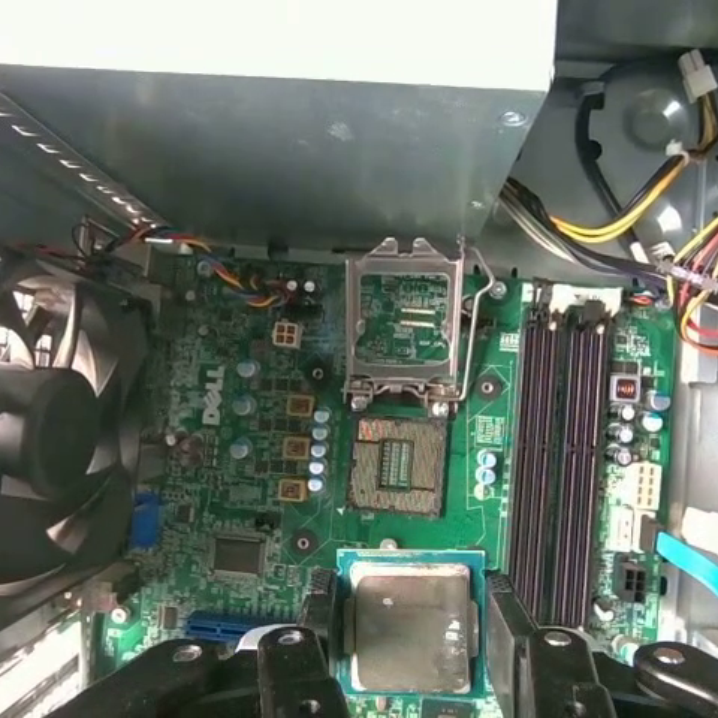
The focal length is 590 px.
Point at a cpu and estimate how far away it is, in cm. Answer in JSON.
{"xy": [409, 626], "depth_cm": 14.9}
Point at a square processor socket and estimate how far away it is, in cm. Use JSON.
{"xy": [400, 468], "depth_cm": 25.8}
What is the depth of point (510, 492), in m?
0.256
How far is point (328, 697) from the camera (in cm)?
8.6
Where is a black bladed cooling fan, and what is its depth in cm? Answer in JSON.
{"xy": [29, 450], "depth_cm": 15.2}
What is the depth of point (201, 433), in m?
0.264
